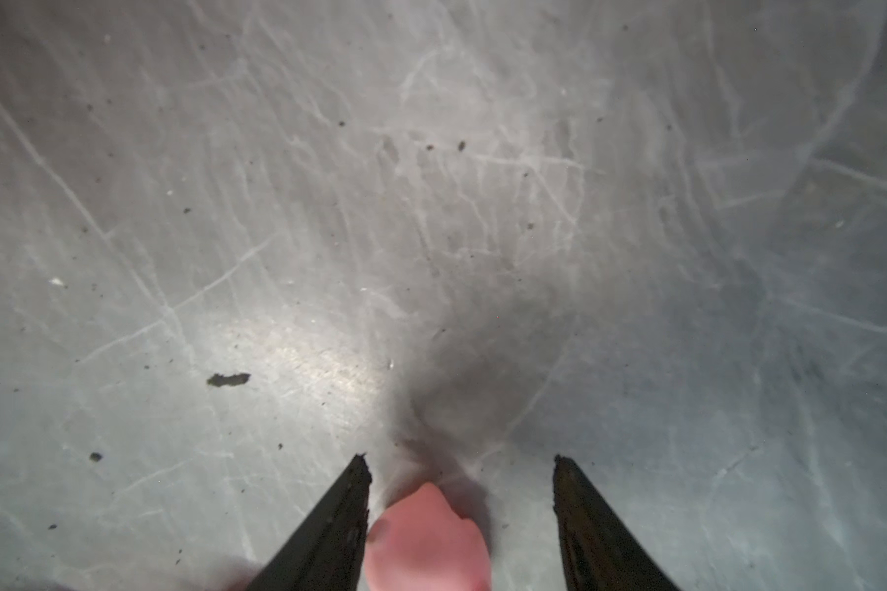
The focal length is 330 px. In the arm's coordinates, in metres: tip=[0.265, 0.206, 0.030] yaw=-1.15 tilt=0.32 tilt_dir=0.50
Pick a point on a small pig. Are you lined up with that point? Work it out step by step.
Small pig: at (427, 542)
Going straight down, the gripper lands at: (459, 437)
Offset right in the picture ~ -0.009 m
Offset up in the picture ~ -0.023 m
Picture right, in the arm's axes = (cos(yaw), sin(yaw)) = (cos(-1.15), sin(-1.15)) = (0.408, -0.913)
Picture up, in the arm's axes = (-sin(yaw), cos(yaw)) = (0.913, 0.408)
Move = offset right * picture right + offset up * picture up = -0.009 * (0.408, -0.913) + (-0.023) * (0.913, 0.408) = (-0.025, -0.001) m
New position = tip + move = (0.265, 0.206) + (-0.025, -0.001) = (0.240, 0.205) m
Distance to move = sqrt((-0.025)**2 + (-0.001)**2) = 0.025 m
Lined up (within 0.02 m)? 0.025 >= 0.02, so no
